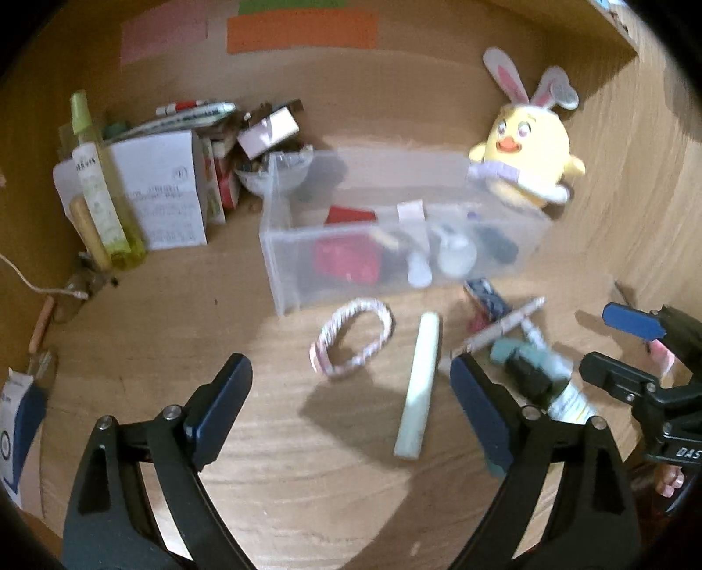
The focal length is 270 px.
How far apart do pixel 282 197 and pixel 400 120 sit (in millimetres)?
230

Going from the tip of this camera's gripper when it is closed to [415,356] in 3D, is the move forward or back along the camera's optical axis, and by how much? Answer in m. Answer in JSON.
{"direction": "forward", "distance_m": 0.046}

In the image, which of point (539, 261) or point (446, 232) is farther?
point (539, 261)

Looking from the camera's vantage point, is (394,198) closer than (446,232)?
No

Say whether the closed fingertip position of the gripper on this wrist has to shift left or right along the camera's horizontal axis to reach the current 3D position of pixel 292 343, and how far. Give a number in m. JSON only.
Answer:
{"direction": "left", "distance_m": 0.042}

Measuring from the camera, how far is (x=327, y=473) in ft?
0.418

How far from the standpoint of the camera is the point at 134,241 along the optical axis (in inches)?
9.38

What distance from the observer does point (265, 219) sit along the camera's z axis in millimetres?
167

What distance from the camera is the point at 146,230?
250mm

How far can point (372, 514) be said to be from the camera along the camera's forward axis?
109 millimetres

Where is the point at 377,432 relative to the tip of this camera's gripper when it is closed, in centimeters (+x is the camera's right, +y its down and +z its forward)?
(1.7, 5.6, 1.7)

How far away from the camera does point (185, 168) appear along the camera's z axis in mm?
209

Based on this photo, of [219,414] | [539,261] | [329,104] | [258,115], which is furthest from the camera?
[329,104]

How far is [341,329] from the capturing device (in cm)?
20.3

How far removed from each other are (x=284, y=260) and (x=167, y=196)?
0.178 metres

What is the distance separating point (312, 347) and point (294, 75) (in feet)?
1.153

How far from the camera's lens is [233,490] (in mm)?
113

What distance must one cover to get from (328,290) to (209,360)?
10.7 cm

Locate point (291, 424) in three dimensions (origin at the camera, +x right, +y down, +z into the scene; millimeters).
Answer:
(-37, 87, 149)

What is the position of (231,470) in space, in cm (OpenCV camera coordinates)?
(-7.2, 11.2, 12.2)

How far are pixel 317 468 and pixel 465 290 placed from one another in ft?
0.631

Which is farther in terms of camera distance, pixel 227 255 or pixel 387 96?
pixel 387 96

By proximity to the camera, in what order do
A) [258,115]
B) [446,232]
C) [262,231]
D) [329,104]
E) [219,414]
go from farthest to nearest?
[329,104]
[258,115]
[446,232]
[262,231]
[219,414]

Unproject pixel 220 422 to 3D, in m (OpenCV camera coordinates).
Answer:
(-0.042, 0.045, 0.072)

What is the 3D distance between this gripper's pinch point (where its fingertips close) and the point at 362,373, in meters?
0.054

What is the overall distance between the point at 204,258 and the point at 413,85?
37.7 cm

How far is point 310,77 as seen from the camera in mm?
291
